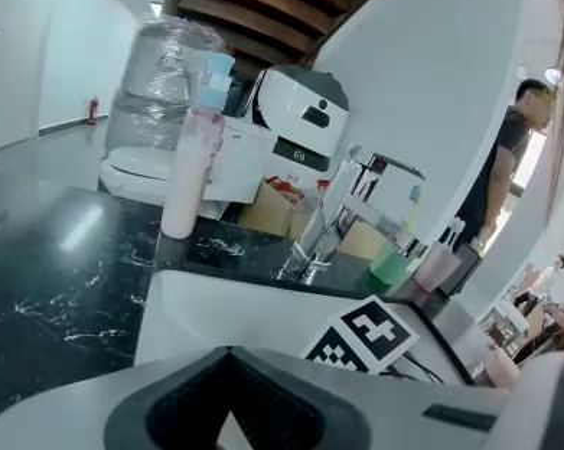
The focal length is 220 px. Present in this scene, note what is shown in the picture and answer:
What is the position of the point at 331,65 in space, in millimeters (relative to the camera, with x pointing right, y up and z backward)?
(485, 1373, -1725)

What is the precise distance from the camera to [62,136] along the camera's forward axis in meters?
1.763

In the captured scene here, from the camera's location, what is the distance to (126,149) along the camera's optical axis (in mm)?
785

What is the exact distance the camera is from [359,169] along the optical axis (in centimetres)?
27.8

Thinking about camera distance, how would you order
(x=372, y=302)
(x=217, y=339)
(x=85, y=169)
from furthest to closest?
(x=85, y=169) → (x=217, y=339) → (x=372, y=302)

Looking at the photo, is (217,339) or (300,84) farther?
(300,84)

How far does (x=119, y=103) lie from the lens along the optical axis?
82.9cm

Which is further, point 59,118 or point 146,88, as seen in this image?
point 59,118

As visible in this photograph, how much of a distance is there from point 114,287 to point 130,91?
3.791 feet

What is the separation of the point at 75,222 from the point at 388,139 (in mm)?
1328

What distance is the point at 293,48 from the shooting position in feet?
5.672

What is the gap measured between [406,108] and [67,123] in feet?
12.166

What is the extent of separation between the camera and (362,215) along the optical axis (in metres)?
0.262

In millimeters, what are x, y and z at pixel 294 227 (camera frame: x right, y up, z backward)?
(40, -6, -667)

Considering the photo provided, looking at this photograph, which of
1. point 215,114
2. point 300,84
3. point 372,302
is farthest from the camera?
point 300,84

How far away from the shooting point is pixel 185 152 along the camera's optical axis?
0.187 meters

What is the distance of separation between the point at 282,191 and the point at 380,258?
2.634 feet

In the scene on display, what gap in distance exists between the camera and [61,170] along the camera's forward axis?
123.3cm

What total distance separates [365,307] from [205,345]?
19.6 cm

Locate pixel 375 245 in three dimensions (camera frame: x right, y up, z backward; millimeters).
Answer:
(288, -61, -669)

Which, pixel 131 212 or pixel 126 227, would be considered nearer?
pixel 126 227

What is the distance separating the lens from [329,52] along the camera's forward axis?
1.771 meters

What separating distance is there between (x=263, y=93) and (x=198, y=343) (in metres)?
1.302
